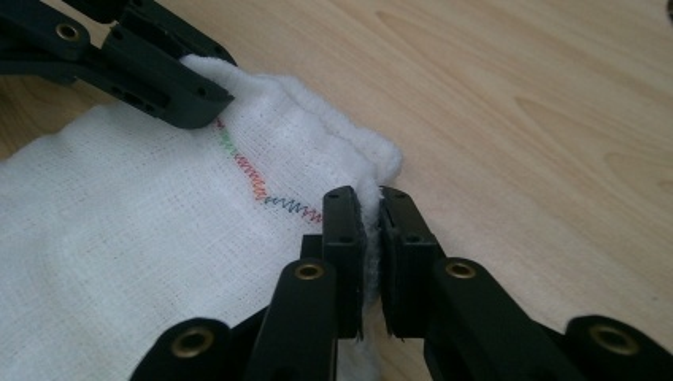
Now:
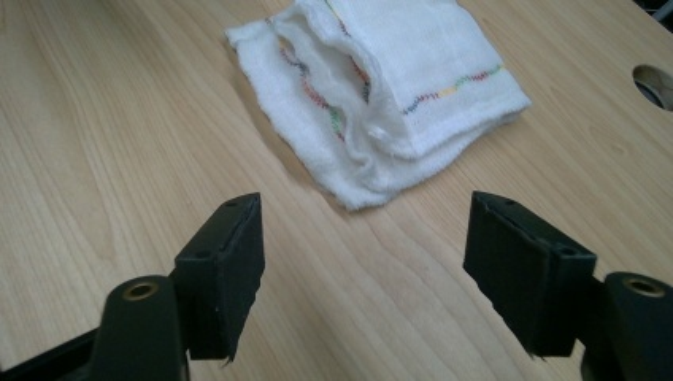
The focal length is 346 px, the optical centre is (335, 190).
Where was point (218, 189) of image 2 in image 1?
out of view
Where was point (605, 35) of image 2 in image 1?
out of view
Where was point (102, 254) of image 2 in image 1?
out of view
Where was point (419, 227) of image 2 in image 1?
out of view
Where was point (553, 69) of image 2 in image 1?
[514, 59]
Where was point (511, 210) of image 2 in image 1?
on the gripper
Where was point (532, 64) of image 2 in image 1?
[474, 64]
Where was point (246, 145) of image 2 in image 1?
out of view
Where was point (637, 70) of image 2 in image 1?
out of view
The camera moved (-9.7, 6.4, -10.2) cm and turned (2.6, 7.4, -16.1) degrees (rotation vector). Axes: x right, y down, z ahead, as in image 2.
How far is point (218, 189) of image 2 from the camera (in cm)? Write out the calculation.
Same point in image 1: out of view, so can't triangulate
Depth ≈ 16.9 cm
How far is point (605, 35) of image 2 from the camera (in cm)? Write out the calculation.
Same point in image 1: out of view, so can't triangulate
Depth ≈ 29.9 cm
